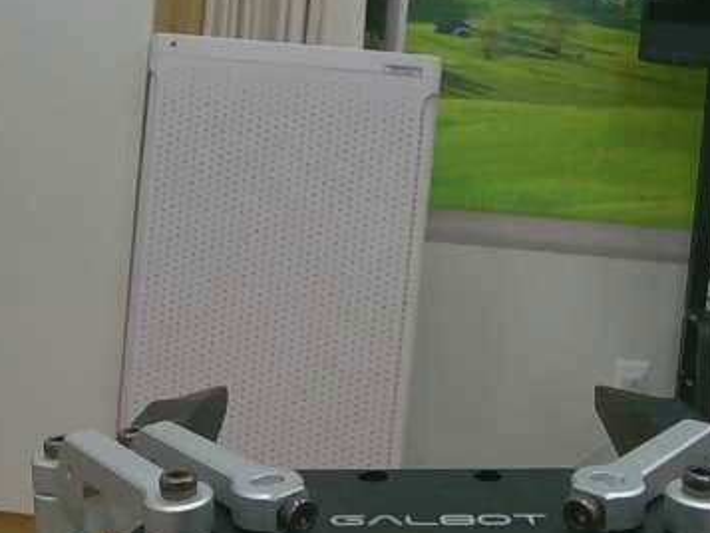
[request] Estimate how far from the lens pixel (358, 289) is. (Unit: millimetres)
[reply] 1477
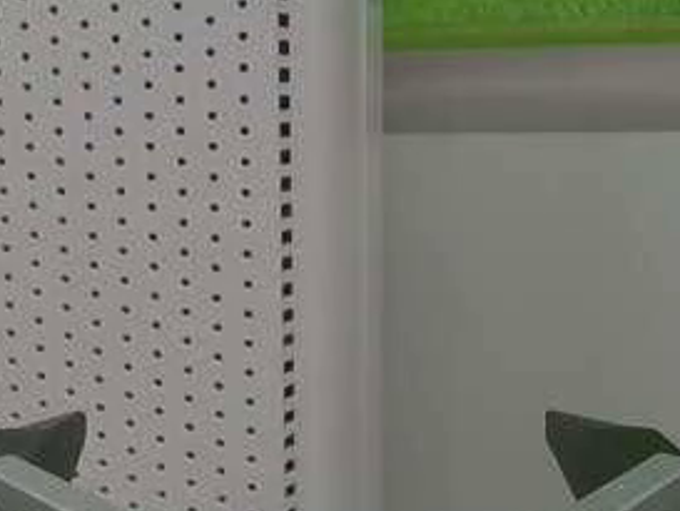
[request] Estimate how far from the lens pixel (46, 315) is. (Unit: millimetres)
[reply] 531
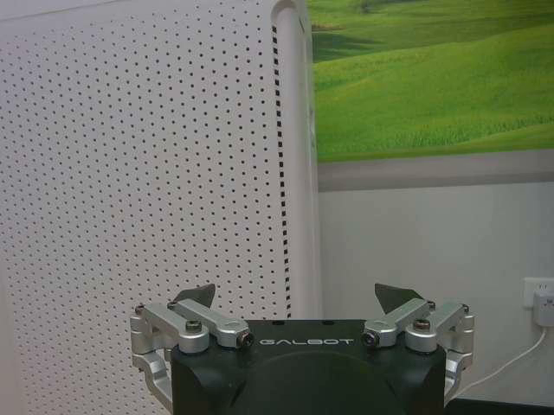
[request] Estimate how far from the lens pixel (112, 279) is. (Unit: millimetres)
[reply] 558
